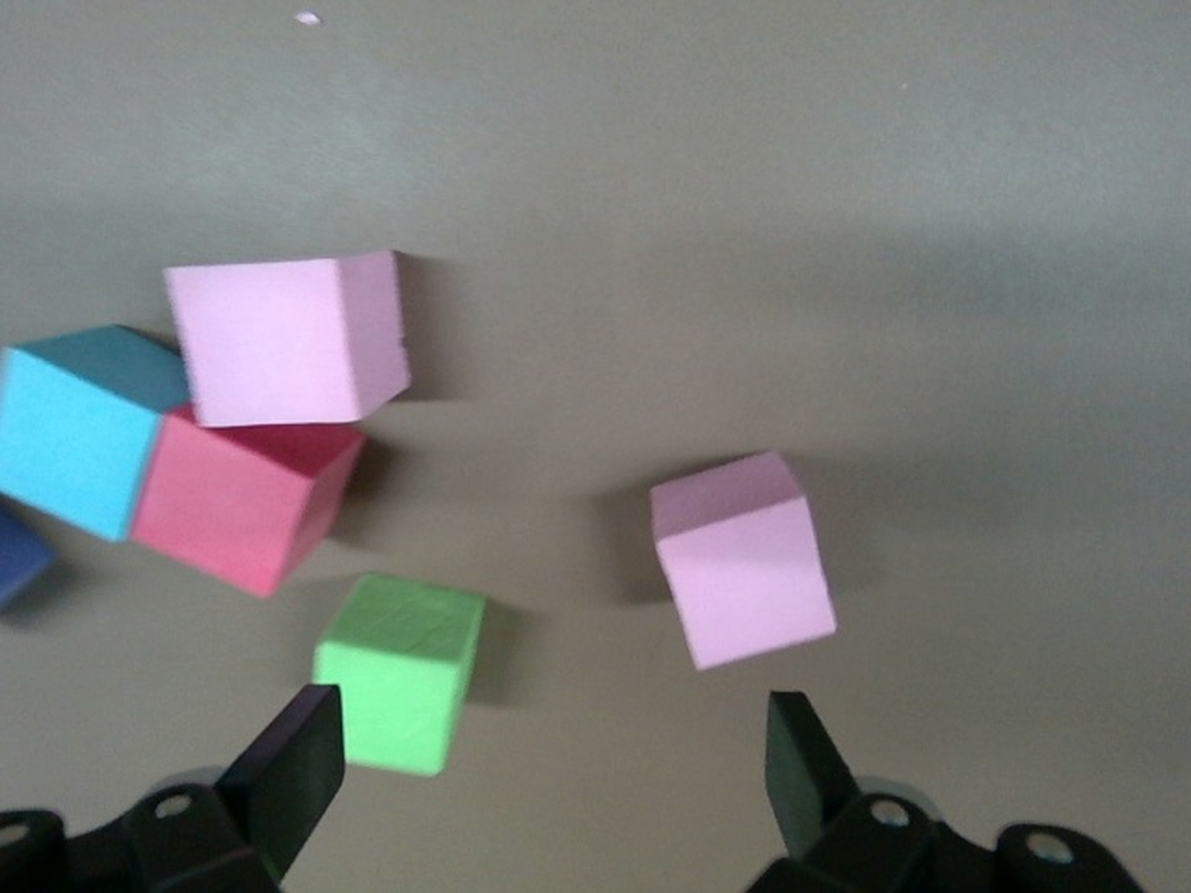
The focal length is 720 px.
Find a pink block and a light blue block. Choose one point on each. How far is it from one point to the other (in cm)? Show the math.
Pink block: at (734, 534), depth ≈ 27.7 cm
Light blue block: at (88, 395), depth ≈ 27.2 cm
Difference in the image plane ≈ 25.2 cm
Depth difference = 27.7 - 27.2 = 0.5 cm
Total distance = √(difference in the image plane² + depth difference²) = √(25.2² + 0.5²) = 25.2 cm
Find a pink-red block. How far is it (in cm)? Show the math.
Position in the image: (242, 501)
Edges: (155, 456), (332, 521)
Size in the image = √((332 - 155)² + (521 - 456)²) = 189 px
Physical size ≈ 7.7 cm
Distance from the camera = focal length · physical size / size in the image = 720 · 7.7 / 189 = 29.3 cm
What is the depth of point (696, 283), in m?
0.31
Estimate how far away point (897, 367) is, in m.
0.32
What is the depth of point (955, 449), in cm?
32.7
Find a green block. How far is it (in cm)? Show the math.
Position in the image: (399, 646)
Edges: (370, 765), (411, 582)
Size in the image = √((411 - 370)² + (765 - 582)²) = 188 px
Physical size ≈ 8.3 cm
Distance from the camera = focal length · physical size / size in the image = 720 · 8.3 / 188 = 31.8 cm
